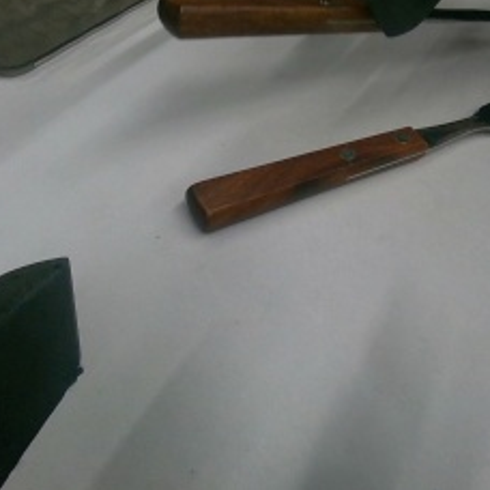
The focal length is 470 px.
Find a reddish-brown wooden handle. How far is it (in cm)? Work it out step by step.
Position in the image: (228, 198)
Endpoints: (301, 155), (313, 192)
Size in the image = sqrt((313 - 301)**2 + (192 - 155)**2) = 39 px
Actual size ~ 1.4 cm
Depth = focal length * actual size / size in the image = 470 * 1.4 / 39 = 16.9 cm
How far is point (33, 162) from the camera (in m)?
0.167
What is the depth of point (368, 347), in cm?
13.9
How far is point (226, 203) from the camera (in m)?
0.154
